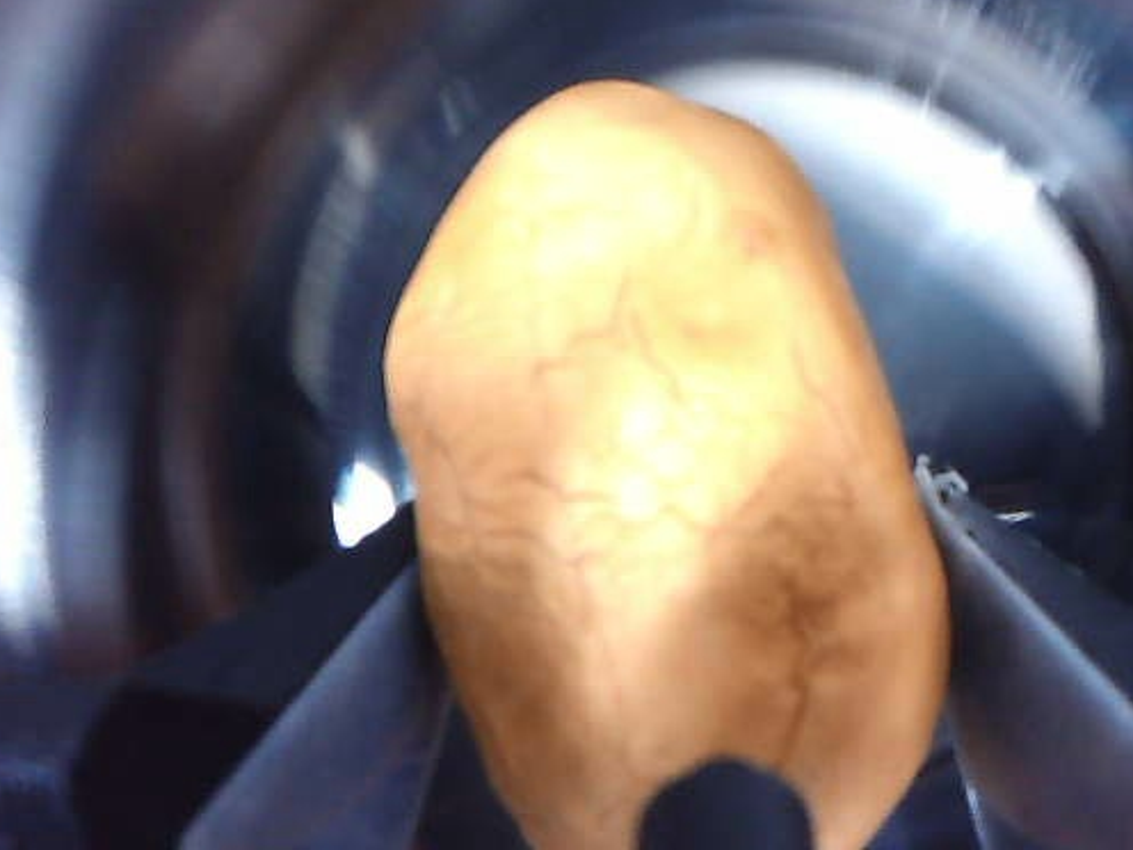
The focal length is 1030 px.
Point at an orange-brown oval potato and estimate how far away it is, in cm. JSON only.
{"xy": [661, 485], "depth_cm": 8.6}
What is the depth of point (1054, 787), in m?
0.099
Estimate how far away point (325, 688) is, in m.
0.088
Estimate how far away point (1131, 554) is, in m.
0.214
